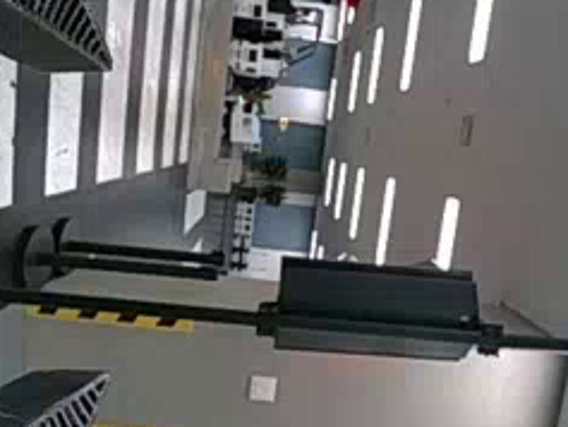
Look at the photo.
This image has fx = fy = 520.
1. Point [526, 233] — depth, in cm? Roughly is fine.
302 centimeters.
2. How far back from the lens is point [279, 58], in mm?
7247 millimeters.
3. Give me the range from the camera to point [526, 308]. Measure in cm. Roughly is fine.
292 centimeters.
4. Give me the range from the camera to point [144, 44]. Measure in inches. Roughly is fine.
149 inches.
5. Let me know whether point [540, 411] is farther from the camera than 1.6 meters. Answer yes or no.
Yes.
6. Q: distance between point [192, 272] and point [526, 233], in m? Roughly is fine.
1.95 meters.
